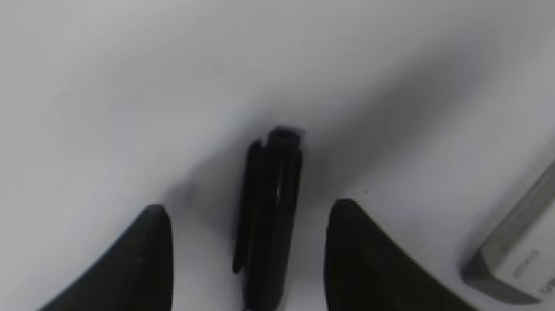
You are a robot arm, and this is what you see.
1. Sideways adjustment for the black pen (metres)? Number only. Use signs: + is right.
0.005
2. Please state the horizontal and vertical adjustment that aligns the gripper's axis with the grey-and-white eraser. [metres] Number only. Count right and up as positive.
[0.065, 0.005]
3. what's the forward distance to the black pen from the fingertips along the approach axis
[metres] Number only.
0.006
